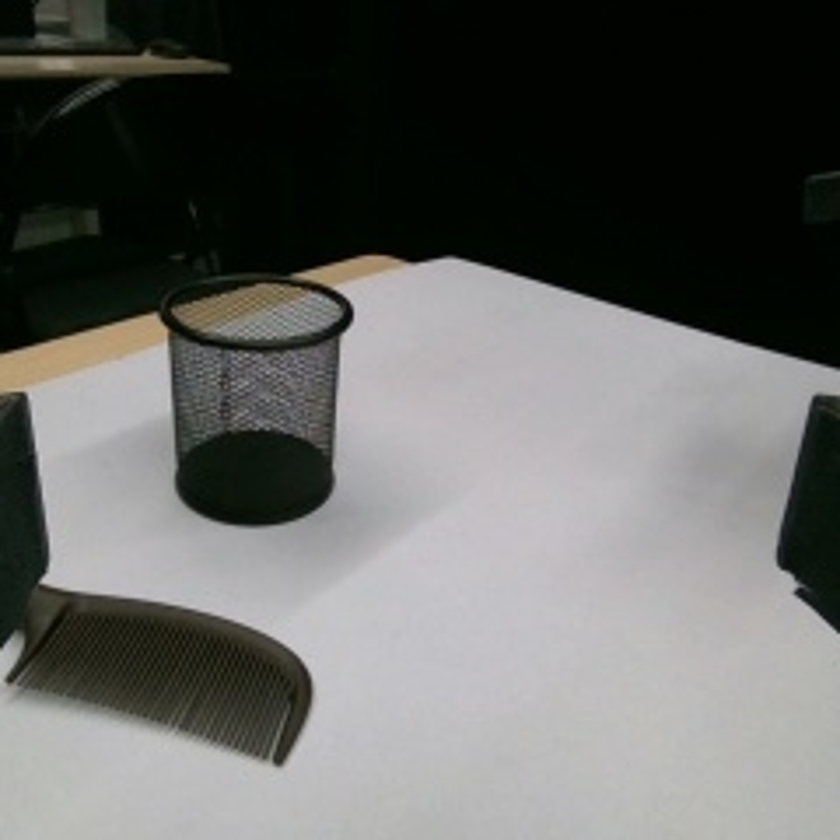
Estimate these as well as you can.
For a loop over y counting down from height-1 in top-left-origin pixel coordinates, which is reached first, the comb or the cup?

The comb

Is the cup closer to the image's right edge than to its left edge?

No

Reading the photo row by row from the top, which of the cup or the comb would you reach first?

The cup

